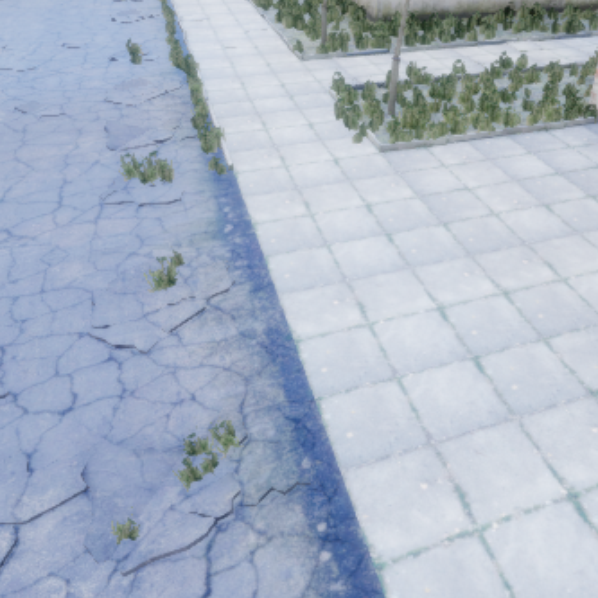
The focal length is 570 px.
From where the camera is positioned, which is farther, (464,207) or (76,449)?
(464,207)

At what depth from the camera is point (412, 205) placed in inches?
388

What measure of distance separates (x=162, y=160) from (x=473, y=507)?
8.27 meters

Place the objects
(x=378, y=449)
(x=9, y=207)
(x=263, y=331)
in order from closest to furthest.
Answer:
(x=378, y=449) → (x=263, y=331) → (x=9, y=207)

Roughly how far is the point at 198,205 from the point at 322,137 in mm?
3625

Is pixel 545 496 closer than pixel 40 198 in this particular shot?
Yes

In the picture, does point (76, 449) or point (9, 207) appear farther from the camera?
point (9, 207)

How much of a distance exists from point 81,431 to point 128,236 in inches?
154

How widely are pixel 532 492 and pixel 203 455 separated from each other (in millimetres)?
3281

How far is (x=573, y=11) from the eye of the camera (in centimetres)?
2089

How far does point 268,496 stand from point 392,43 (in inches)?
657

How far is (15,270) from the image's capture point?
29.7 ft

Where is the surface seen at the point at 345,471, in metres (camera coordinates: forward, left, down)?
(5.81, -0.50, 1.70)

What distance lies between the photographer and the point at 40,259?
9.24 metres

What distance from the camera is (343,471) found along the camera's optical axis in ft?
19.1

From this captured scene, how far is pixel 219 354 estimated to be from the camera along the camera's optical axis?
23.9 ft

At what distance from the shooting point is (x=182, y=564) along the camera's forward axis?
5.28 meters

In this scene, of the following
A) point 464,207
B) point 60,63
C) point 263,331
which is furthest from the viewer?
point 60,63

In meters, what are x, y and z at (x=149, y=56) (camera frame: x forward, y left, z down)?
(17.58, 4.34, -7.28)

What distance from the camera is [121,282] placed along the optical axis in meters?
8.54

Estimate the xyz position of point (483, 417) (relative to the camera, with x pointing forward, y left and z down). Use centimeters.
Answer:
(615, -204, 129)

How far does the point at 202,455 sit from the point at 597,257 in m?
6.32

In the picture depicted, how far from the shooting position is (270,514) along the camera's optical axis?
5552mm
